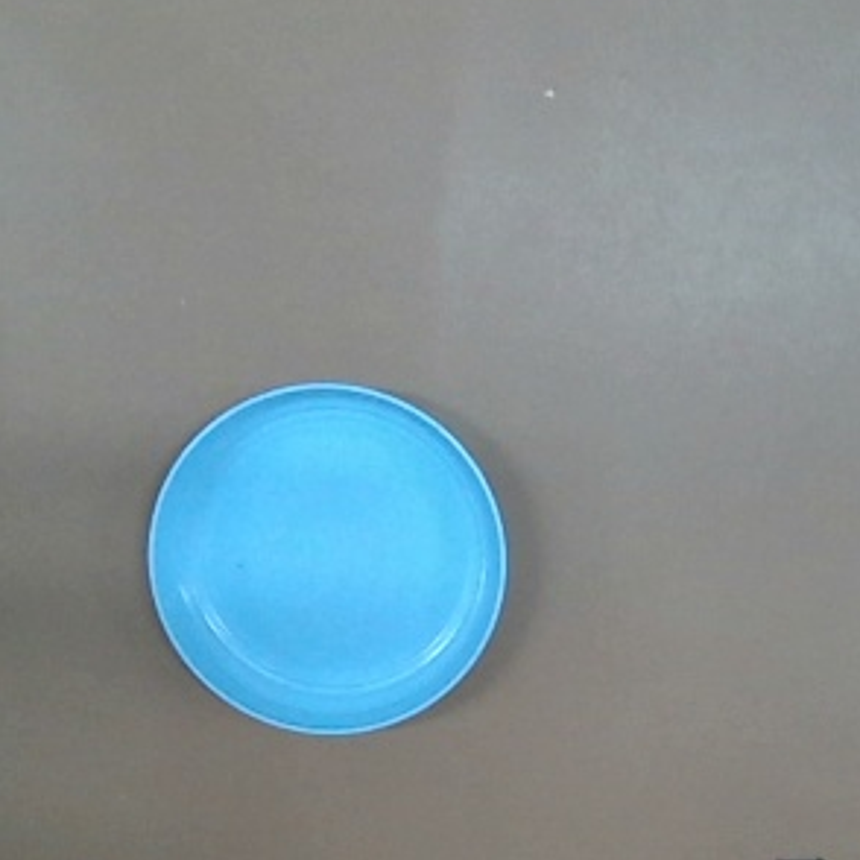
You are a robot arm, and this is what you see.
### Give me the width of the light-blue plate, please.
About 199mm.

### How far does the camera sit from the light-blue plate?
The light-blue plate sits about 641mm away.

